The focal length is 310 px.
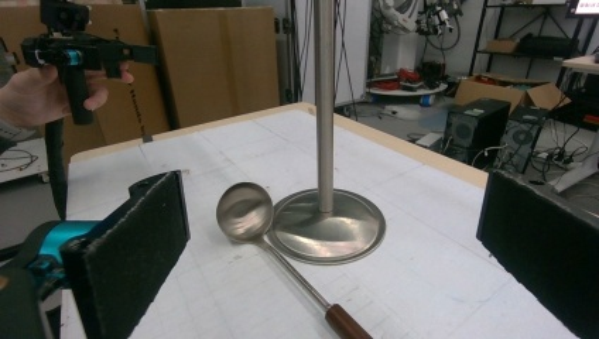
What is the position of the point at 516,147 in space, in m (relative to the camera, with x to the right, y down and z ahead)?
(1.144, -0.113, 1.605)

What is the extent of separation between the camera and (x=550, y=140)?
2099 mm

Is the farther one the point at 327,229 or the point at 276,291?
the point at 327,229

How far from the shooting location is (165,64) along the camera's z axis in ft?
5.527

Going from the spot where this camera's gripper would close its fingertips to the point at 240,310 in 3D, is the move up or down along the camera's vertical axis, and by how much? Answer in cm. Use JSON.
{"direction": "down", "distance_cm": 12.1}

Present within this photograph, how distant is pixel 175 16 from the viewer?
1633 mm

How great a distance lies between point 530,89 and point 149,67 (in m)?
2.569

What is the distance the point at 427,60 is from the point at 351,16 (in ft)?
4.732

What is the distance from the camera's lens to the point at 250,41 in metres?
1.949

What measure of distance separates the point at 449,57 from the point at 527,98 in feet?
4.349

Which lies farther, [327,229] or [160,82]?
[160,82]

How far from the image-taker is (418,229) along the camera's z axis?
36.5 cm

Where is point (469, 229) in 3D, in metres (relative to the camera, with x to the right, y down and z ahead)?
(0.202, 0.072, 0.361)

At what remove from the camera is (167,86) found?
1757 mm

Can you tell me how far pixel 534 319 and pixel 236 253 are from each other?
28.3cm

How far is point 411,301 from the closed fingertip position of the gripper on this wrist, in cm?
22.2

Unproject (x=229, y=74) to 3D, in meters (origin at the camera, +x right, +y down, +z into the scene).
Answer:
(-0.438, -0.598, 1.931)

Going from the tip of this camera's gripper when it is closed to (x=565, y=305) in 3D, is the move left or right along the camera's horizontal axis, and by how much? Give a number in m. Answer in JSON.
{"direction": "right", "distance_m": 0.046}

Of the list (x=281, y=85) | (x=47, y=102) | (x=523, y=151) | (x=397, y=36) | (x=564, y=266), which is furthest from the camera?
(x=397, y=36)

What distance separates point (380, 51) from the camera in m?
3.251

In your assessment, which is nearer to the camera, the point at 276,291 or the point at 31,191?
the point at 276,291

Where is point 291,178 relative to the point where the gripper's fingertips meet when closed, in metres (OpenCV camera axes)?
(-0.020, 0.009, 0.373)

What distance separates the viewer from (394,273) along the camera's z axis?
0.307m

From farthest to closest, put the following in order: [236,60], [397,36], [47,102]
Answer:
[397,36] > [236,60] > [47,102]

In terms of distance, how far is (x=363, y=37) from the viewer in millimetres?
2694

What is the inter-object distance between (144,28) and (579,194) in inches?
92.16

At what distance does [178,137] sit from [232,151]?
0.509 ft
